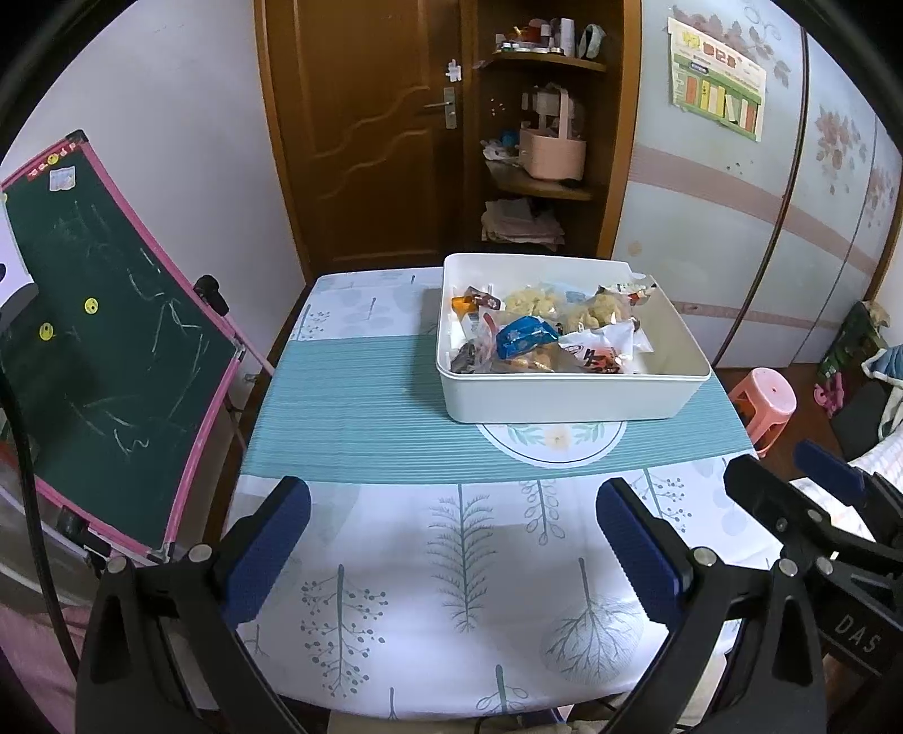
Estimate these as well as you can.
Input: Is the blue packet narrow enough to fit between fingers that open to 7.6cm? True or false?
Output: true
Input: what's the camera-frame offset from the blue packet seen at (522, 334) to the white-and-red bag seen at (602, 346) (left/right, up/down, forward/back)?
Output: 9.0cm to the right, 1.3cm down, 1.6cm back
Input: How should the white-and-red bag seen at (602, 346) be displaced, using the camera's left/right, up/down and forward/back directions, so that it sits where the white rectangular bin seen at (570, 403) is?
Output: 4.6cm to the left, 6.1cm down, 1.7cm back
